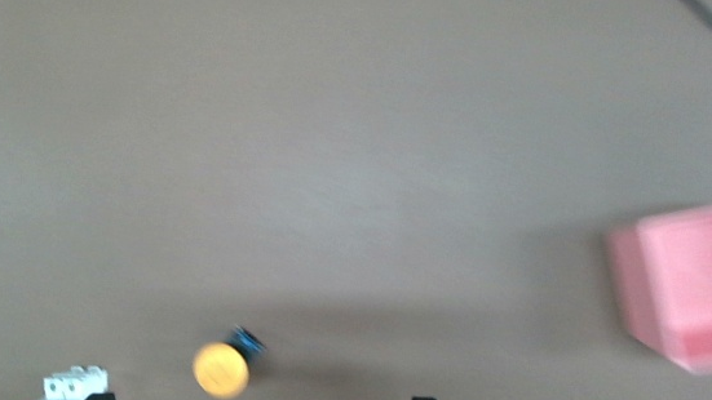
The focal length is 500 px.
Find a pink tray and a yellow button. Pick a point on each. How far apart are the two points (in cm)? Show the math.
Pink tray: pixel (664, 328), depth ≈ 36.4 cm
Yellow button: pixel (219, 367), depth ≈ 37.9 cm
Difference across the image ≈ 33.2 cm
Depth difference = 37.9 - 36.4 = 1.5 cm
Straight-line distance = sqrt(difference across the image^2 + depth difference^2) = sqrt(33.2^2 + 1.5^2) = 33.2 cm
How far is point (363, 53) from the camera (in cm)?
45.4
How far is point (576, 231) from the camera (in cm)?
43.1
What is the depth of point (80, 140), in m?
0.478
